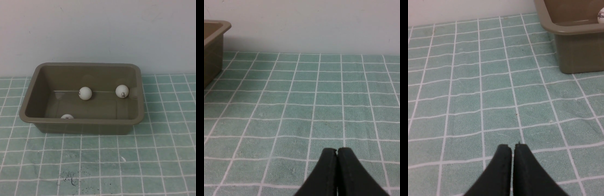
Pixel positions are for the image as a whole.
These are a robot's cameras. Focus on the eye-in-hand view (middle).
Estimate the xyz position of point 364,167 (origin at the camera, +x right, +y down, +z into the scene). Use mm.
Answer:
(78, 87, 302)

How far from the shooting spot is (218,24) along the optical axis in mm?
507

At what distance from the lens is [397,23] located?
1.740 ft

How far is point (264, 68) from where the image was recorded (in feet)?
1.78

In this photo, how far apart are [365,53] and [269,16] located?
0.24 metres

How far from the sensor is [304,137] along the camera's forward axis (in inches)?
13.98

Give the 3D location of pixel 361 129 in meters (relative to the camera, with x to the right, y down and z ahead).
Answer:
(0.088, 0.047, 0.358)

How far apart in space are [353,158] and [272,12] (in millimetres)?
510

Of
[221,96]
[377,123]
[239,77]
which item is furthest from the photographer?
[239,77]

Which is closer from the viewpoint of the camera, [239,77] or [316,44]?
[239,77]

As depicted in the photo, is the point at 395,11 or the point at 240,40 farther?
the point at 240,40

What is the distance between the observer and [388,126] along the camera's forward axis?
0.36 m

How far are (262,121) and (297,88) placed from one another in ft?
0.34

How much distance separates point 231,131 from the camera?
14.88 inches

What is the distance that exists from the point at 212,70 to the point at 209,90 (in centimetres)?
4.3

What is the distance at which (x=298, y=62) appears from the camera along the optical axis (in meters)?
0.56

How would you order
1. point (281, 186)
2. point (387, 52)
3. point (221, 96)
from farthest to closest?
point (387, 52), point (221, 96), point (281, 186)

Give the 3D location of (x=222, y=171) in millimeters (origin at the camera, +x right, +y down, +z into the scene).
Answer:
(-98, 91, 317)

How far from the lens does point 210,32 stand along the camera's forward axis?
51.8 centimetres

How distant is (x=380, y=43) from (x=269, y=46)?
26.2cm

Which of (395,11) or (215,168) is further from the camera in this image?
(395,11)

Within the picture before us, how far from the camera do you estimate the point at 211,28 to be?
513mm

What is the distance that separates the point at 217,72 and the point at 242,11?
14.9 cm
